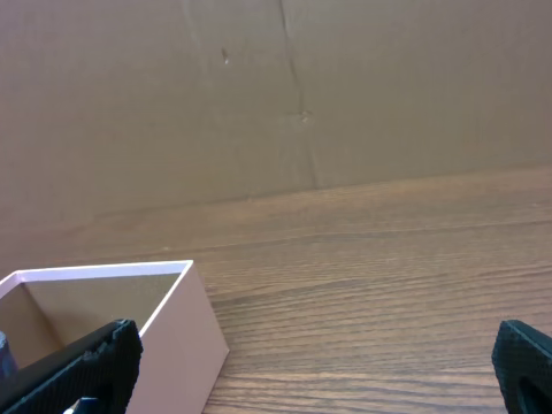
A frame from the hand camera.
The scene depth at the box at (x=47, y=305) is 35.0 cm.
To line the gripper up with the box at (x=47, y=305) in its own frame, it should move 25.1 cm left and 16.0 cm down.
